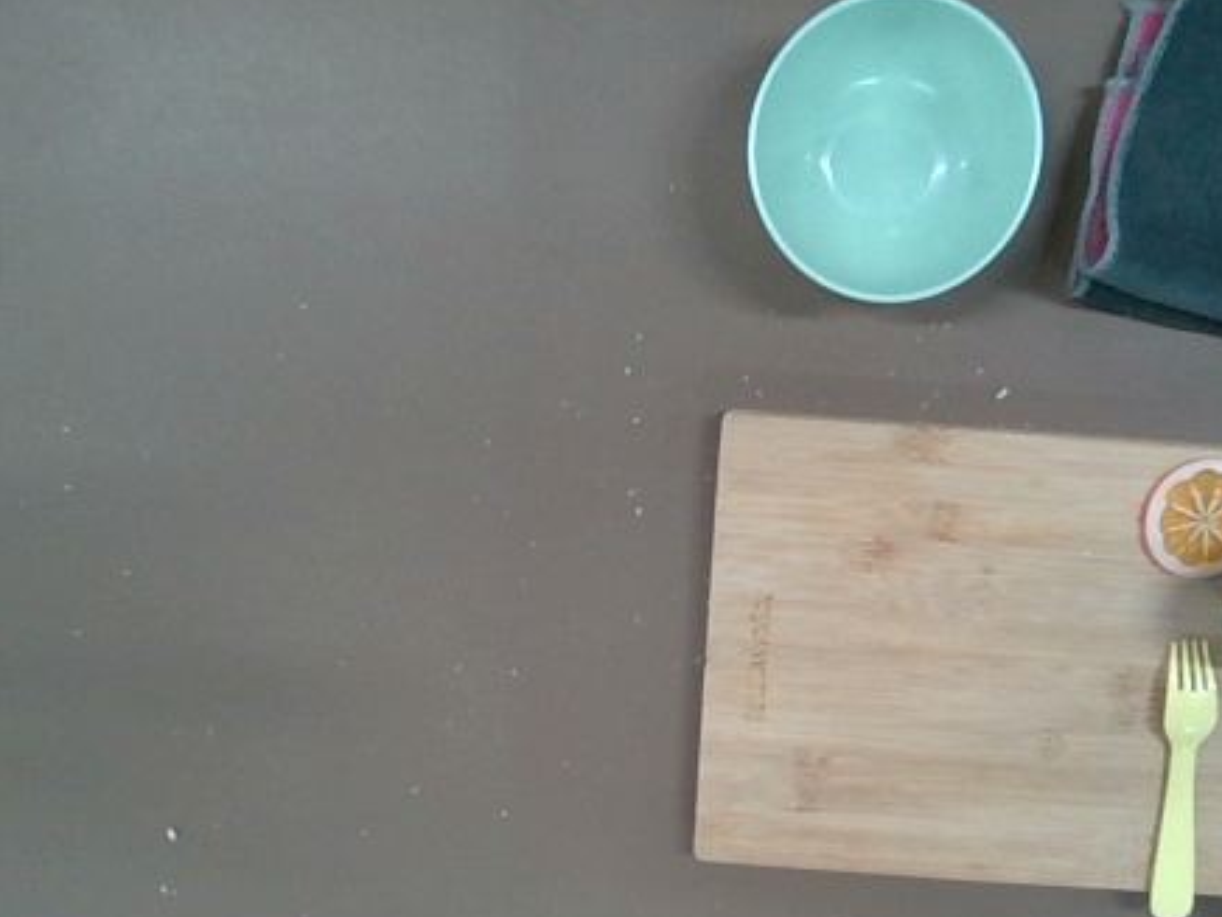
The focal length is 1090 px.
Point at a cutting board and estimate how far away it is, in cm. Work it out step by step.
Pixel: (943, 643)
Endpoints: (1031, 884), (1065, 436)
Size in pixels = √((1065 − 1031)² + (884 − 436)²) = 449 px
Actual size ≈ 23.7 cm
Distance from the camera = focal length × actual size / size in pixels = 1090 × 23.7 / 449 = 57.5 cm
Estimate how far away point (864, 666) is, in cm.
54.4
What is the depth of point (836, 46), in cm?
44.1
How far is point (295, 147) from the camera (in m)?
0.495
